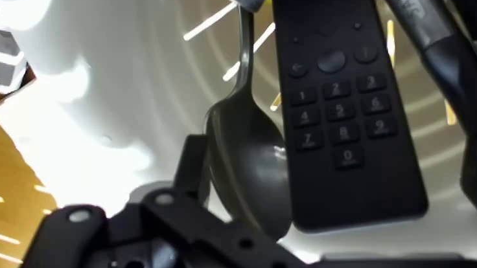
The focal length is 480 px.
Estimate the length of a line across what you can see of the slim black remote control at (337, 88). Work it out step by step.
Real span ≈ 3.9 cm
Endpoints: (282, 96), (395, 81)
Span in pixels = √((395 − 282)² + (96 − 81)²) = 114 px
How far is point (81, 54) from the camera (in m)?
0.205
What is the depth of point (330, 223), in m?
0.147
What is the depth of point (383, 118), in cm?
15.5
